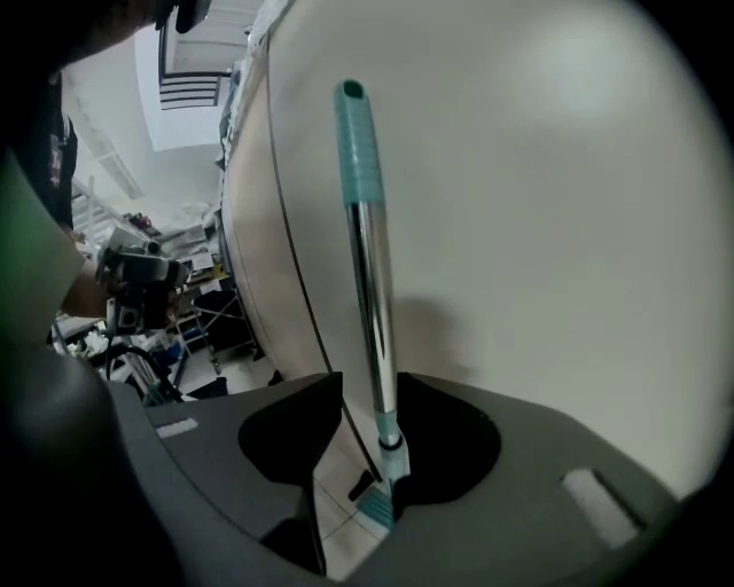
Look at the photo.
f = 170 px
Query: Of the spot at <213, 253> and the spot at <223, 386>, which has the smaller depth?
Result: The spot at <223, 386>.
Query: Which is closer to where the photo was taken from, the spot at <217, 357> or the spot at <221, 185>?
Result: The spot at <221, 185>.
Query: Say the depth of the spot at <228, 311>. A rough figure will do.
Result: Approximately 1.5 m.
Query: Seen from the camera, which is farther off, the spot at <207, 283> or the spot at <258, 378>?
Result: The spot at <207, 283>.
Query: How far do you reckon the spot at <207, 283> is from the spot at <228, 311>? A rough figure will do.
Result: Approximately 1.2 m.
